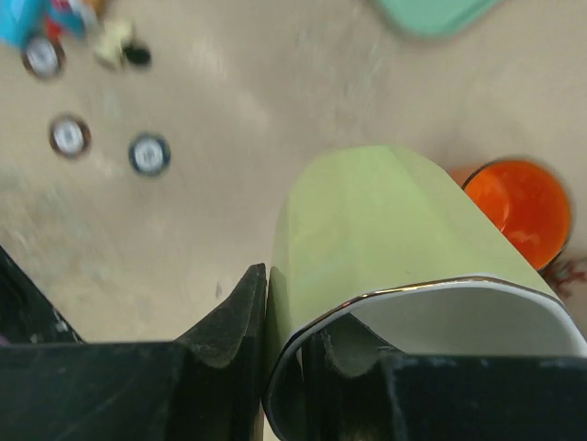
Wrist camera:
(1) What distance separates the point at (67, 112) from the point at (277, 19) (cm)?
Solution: about 21.4 cm
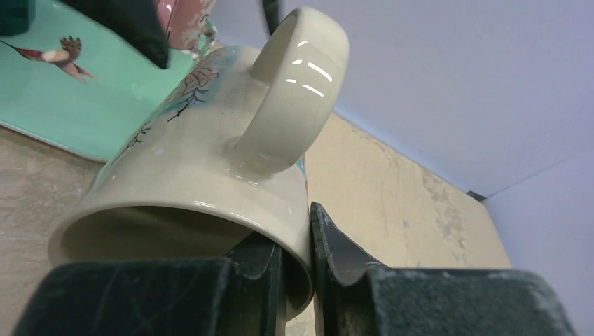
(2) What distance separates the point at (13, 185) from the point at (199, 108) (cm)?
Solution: about 20.1 cm
